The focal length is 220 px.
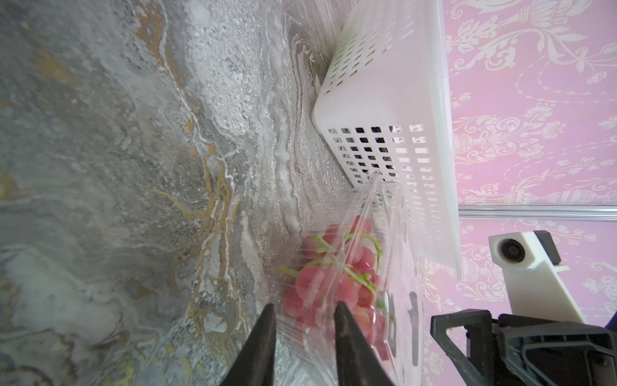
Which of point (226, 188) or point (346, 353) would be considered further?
point (226, 188)

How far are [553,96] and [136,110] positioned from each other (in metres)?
0.718

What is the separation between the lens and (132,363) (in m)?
0.087

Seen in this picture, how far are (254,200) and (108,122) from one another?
7.9cm

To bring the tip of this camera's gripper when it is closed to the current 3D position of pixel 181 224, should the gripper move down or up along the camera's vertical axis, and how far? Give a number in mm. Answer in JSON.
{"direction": "up", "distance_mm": 35}

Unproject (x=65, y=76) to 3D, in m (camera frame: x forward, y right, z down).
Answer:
(0.076, -0.085, -0.038)

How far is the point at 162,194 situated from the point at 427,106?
0.142 metres

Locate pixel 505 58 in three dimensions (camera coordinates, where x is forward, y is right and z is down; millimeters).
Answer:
(430, 397, -246)

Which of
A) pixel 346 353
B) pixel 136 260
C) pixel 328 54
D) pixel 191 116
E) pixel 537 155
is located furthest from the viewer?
pixel 537 155

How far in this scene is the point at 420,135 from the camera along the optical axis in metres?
0.140

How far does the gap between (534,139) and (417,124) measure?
65.1 cm

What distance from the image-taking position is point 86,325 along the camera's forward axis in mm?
77

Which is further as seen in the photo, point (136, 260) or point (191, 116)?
point (191, 116)

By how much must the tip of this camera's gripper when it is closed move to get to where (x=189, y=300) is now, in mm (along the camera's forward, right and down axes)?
(11, -57, 1)

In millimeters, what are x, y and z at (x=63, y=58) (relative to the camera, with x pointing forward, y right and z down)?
(76, -85, -43)

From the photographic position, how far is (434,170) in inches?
6.15

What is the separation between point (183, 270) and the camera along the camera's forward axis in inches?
4.12

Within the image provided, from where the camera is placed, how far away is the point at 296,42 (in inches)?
7.61

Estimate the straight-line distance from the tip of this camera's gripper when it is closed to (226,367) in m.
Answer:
0.066

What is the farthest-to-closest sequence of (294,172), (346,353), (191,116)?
1. (294,172)
2. (191,116)
3. (346,353)

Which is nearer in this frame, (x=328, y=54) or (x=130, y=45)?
(x=130, y=45)

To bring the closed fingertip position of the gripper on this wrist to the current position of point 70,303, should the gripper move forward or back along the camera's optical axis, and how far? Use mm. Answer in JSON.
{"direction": "back", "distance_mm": 21}

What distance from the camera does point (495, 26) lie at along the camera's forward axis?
0.398 m

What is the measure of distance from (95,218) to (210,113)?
2.72 inches

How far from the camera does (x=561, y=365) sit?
0.476ft

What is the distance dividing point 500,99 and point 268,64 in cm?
58.7

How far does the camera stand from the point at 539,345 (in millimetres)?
142
